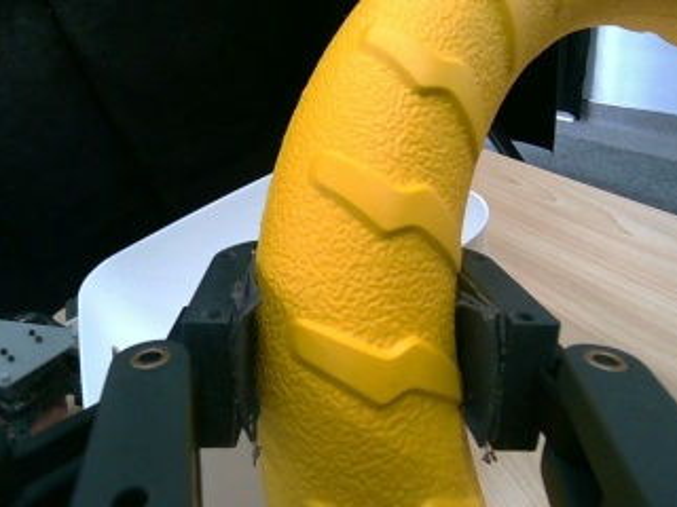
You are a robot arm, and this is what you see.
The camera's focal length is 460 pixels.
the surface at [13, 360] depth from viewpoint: 0.301 m
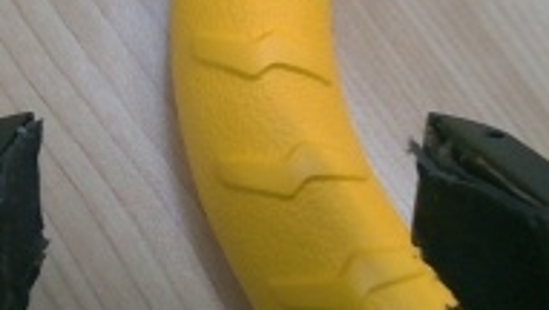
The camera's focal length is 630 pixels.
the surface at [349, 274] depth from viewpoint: 0.135 m
